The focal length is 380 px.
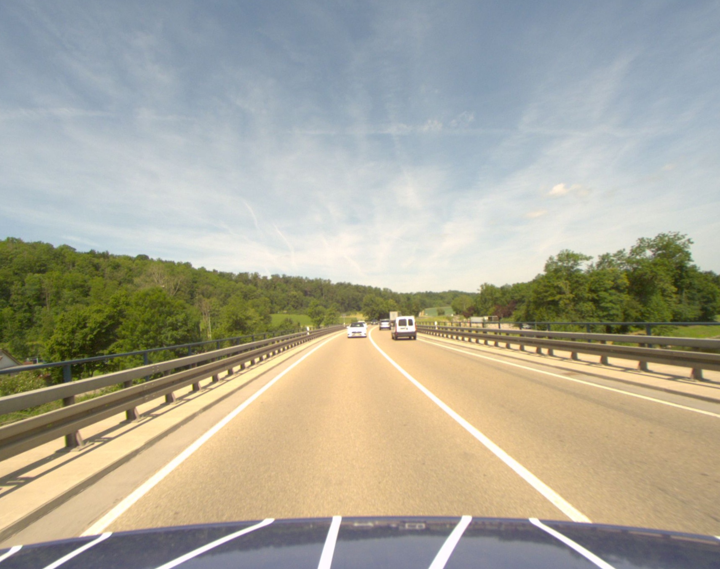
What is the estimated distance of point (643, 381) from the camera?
8592 mm

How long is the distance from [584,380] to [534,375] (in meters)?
1.42

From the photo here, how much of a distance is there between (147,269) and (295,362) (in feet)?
196

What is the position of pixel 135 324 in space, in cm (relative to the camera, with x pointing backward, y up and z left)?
(-4369, -475, 2684)

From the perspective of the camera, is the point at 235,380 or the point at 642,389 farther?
the point at 235,380

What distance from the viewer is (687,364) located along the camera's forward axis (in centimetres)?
747

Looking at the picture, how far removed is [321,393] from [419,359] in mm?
7611

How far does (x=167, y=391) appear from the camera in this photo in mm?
6482

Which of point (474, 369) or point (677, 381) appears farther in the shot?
point (474, 369)

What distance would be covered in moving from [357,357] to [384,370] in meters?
4.89

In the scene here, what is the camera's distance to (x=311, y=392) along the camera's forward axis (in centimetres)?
891

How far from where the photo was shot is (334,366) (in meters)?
14.0

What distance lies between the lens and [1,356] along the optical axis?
55.0 meters

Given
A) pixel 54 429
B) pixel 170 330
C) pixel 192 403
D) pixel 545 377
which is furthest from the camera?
pixel 170 330

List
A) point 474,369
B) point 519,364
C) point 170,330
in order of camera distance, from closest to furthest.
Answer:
1. point 474,369
2. point 519,364
3. point 170,330

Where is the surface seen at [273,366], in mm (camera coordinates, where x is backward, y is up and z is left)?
(-14042, -3077, 3327)

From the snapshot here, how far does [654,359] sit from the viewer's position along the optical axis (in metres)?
8.27

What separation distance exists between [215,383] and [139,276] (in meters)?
63.7

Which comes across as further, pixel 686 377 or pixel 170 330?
pixel 170 330

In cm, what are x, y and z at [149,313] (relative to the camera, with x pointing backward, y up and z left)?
(-4363, -344, 2498)

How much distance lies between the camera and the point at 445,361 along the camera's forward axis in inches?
572

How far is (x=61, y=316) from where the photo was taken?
59925 millimetres

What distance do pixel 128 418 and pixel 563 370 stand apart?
419 inches
